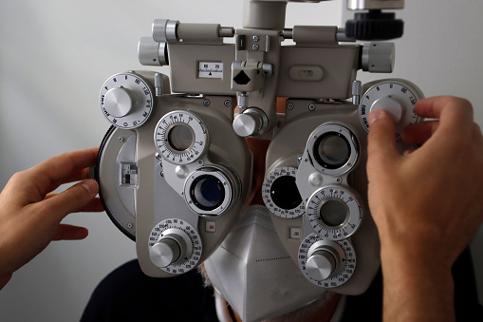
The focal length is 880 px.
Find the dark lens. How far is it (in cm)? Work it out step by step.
Position in the image: (331, 150)
Edge pixels: (314, 144), (349, 157)
Size in the image = sqrt((349 - 314)^2 + (157 - 144)^2) = 37 px
True size: about 2.9 cm
Depth = focal length * true size / size in the image = 880 * 2.9 / 37 = 69.0 cm
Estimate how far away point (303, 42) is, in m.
0.698
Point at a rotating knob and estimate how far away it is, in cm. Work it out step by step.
Position in the image: (126, 100)
Edge pixels: (122, 73), (131, 127)
Size in the image = sqrt((131 - 122)^2 + (127 - 73)^2) = 55 px
True size: about 4.6 cm
Depth = focal length * true size / size in the image = 880 * 4.6 / 55 = 73.6 cm
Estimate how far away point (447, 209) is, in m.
0.627
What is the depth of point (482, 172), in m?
0.631
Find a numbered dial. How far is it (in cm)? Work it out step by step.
Position in the image: (392, 103)
Edge pixels: (359, 104), (422, 97)
Size in the image = sqrt((422 - 359)^2 + (104 - 97)^2) = 63 px
True size: about 4.9 cm
Depth = focal length * true size / size in the image = 880 * 4.9 / 63 = 68.4 cm
